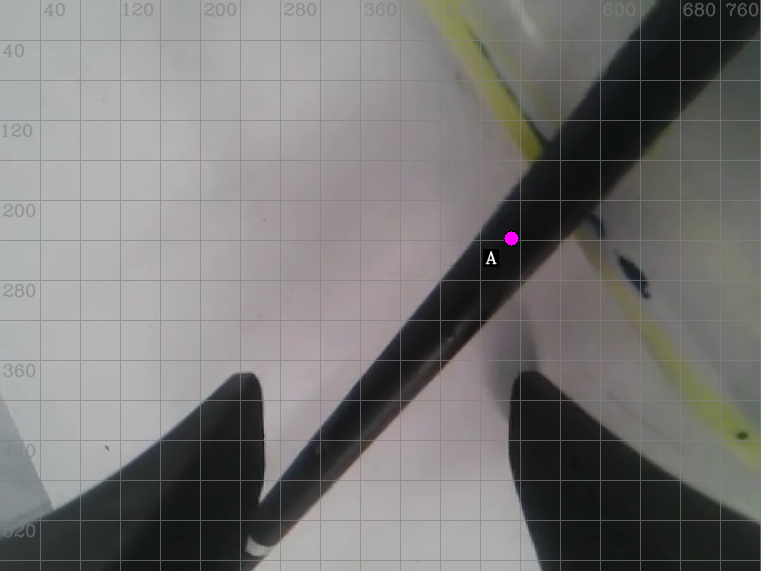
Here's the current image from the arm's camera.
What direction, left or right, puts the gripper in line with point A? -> Right.
